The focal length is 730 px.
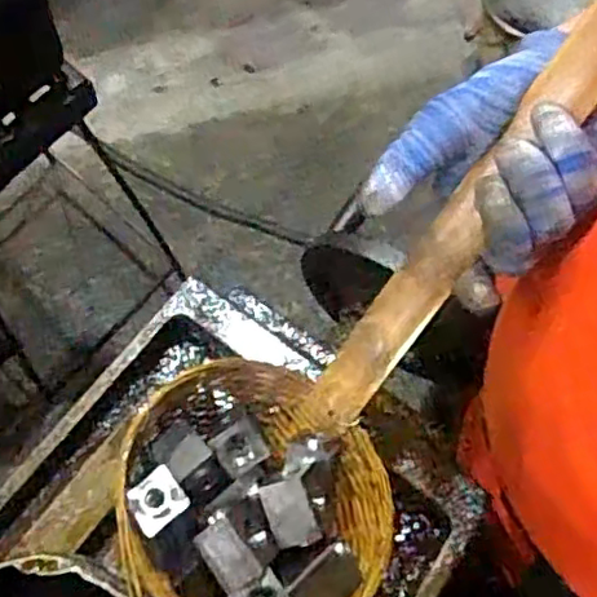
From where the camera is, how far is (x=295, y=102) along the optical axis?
1618mm

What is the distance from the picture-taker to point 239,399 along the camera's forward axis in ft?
1.401

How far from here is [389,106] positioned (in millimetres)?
1630

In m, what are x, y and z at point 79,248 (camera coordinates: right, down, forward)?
(-0.458, -0.109, 1.483)

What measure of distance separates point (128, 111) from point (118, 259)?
360mm

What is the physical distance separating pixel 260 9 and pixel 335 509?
1726mm

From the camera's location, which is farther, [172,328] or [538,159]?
[172,328]

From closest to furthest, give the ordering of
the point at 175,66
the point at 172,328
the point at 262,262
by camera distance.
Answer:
the point at 172,328
the point at 262,262
the point at 175,66

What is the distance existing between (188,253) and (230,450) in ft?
3.547

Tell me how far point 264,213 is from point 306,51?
0.450 m

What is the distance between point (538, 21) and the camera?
1594 millimetres

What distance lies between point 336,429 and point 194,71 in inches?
56.22

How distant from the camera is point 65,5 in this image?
1649mm

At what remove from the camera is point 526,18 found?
1581 mm

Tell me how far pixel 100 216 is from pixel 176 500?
4.027ft

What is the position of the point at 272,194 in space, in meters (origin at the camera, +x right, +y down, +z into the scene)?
(-0.060, -0.230, 1.546)

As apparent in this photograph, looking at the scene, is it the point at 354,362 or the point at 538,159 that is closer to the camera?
the point at 538,159

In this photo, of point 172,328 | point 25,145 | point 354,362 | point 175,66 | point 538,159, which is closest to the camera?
point 538,159

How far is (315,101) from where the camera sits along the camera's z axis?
5.354 ft

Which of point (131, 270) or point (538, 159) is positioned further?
point (131, 270)

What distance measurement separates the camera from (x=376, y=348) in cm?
40.2

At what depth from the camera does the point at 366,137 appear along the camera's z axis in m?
1.608

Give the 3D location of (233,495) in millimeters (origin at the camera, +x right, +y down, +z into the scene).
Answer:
(-36, 99, 395)
